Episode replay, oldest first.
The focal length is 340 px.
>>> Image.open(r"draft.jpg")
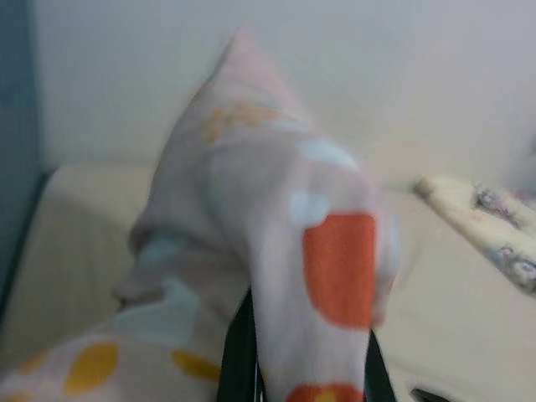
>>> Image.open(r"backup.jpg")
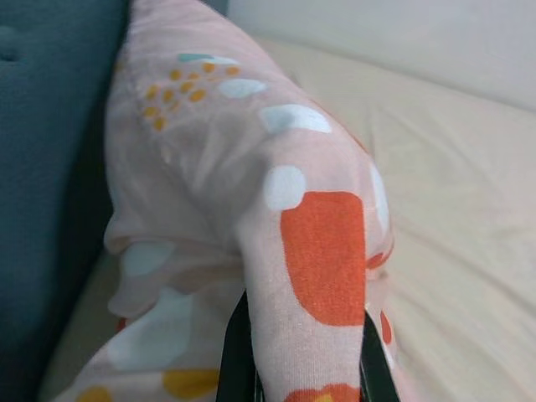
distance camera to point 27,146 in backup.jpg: 21.3 cm
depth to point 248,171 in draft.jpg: 10.2 cm
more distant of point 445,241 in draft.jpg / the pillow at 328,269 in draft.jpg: point 445,241 in draft.jpg
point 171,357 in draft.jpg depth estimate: 9.7 cm
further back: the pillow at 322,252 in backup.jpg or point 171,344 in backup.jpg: point 171,344 in backup.jpg
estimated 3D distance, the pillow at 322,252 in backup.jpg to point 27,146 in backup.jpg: 22.1 cm
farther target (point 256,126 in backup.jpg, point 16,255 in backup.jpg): point 16,255 in backup.jpg
